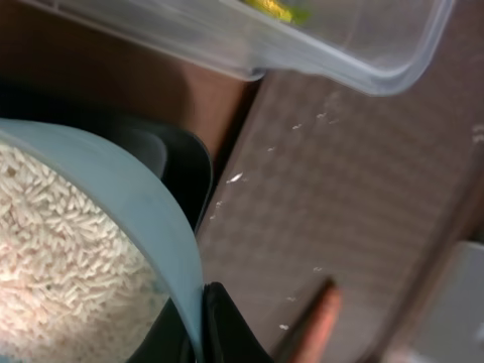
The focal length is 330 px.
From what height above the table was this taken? Around 184mm
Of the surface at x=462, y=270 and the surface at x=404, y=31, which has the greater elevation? The surface at x=404, y=31
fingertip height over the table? Around 111mm
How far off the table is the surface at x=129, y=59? Around 0mm
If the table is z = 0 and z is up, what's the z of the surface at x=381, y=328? Around 0mm
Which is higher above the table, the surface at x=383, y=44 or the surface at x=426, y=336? The surface at x=383, y=44
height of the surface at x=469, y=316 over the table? Around 41mm
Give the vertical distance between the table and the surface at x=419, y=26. Around 104mm
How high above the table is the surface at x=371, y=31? Around 88mm
